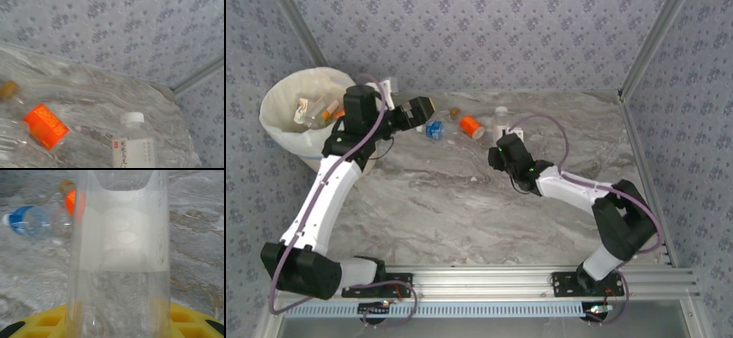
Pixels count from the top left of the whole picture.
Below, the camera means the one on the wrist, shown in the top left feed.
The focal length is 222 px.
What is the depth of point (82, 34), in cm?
55.5
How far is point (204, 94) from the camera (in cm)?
85.7
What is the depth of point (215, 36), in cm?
68.6
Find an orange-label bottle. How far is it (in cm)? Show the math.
Location: (45, 124)
Edge pixels: (29, 111), (59, 141)
Size in pixels = sqrt((59 - 29)^2 + (141 - 111)^2) = 42 px
True size: about 7.7 cm
Depth = focal length * true size / size in pixels = 222 * 7.7 / 42 = 40.7 cm
